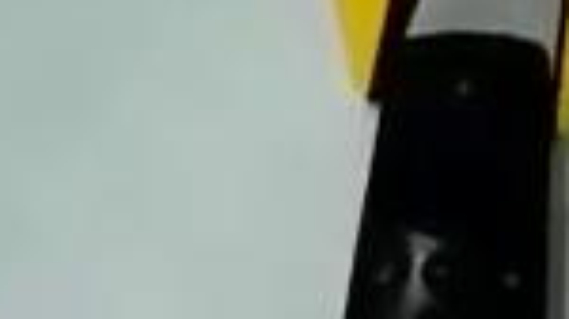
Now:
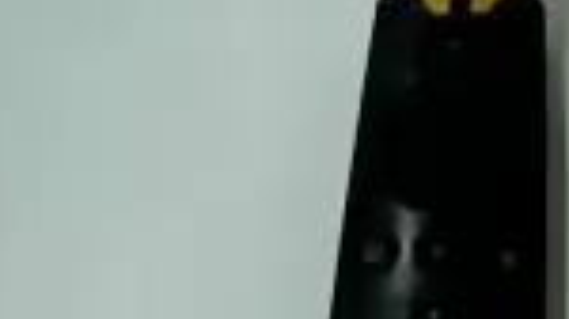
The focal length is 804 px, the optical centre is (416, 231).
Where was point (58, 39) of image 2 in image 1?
[91, 77]
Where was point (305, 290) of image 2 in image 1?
[320, 309]
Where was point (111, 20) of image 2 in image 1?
[142, 62]
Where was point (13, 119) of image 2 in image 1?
[44, 147]
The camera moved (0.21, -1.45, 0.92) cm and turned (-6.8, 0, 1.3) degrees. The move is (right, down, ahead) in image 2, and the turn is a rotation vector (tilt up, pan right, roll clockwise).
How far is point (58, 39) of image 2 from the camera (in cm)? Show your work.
Match in image 1: (91, 77)
Lens distortion: too large to triangulate
Estimated depth ~ 18.7 cm
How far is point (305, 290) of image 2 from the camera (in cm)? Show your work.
Match in image 1: (320, 309)
Lens distortion: small
Corrected for the turn = (320, 309) rotated by (6.8, 0, -1.3) degrees = (321, 215)
Parallax in y = 215 - 290 = -75 px
Pixels from centre = 215 - 231 = -16 px
Depth = (focal length * move down - pixels from centre * move ahead) / parallax = (804 * (-1.45) - (-16) * 0.92) / (-75) = (-1165.8 - (-14.72)) / (-75) = -1151.08 / (-75) = 15.3 cm
